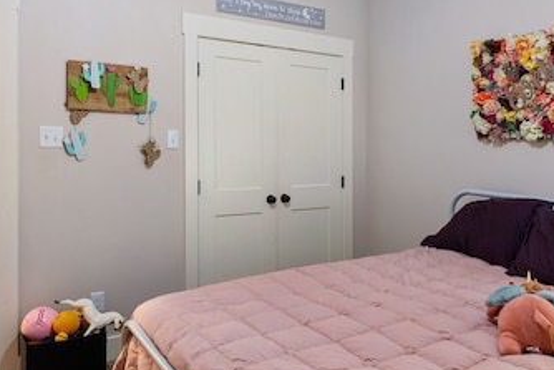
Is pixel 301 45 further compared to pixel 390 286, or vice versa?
pixel 301 45

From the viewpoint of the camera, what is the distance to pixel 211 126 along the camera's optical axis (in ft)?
10.9

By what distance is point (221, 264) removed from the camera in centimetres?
344

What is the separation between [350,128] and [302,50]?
2.42 feet

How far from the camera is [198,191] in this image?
3.29 metres

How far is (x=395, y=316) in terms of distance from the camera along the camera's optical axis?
1912 millimetres

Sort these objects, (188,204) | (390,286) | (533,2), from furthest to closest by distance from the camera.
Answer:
(188,204) → (533,2) → (390,286)

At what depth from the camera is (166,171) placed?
3168mm

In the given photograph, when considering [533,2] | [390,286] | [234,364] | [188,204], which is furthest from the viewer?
[188,204]

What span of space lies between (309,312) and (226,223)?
5.19 feet

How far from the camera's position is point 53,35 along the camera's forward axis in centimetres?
276

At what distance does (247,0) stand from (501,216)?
6.95 ft

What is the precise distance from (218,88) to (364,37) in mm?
1355

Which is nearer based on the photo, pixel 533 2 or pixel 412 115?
pixel 533 2

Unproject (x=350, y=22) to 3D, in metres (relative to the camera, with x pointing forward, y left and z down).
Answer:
(3.83, -0.59, -1.29)

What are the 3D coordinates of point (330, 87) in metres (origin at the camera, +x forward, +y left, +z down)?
(3.78, -0.42, -0.76)

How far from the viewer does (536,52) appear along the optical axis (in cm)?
268

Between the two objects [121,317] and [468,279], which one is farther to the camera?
[121,317]

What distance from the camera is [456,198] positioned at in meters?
3.13

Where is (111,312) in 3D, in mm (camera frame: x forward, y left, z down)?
(2840, 880, 674)

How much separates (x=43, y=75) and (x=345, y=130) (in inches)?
84.4

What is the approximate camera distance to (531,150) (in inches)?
111

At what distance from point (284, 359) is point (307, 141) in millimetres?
2339
